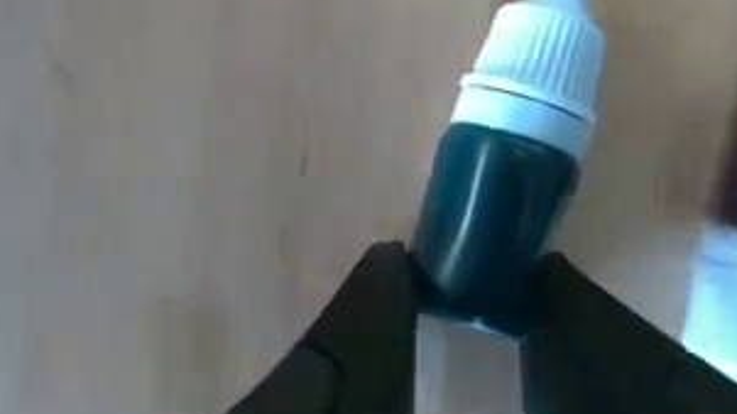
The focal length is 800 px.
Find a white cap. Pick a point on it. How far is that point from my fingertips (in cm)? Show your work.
Where the fingertips would meet: at (490, 293), depth ≈ 11.0 cm
White cap: at (527, 86), depth ≈ 9.5 cm
Forward = object depth - fingertip depth = 9.5 - 11.0 = -1.5 cm
Right of the fingertips ≈ 0.3 cm
Down from the fingertips ≈ -2.7 cm
Total distance = sqrt(forward^2 + right^2 + down^2) = sqrt((-1.5)^2 + 0.3^2 + (-2.7)^2) = 3.1 cm
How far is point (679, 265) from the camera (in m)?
0.110
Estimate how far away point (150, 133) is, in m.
0.106
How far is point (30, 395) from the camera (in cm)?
10.4
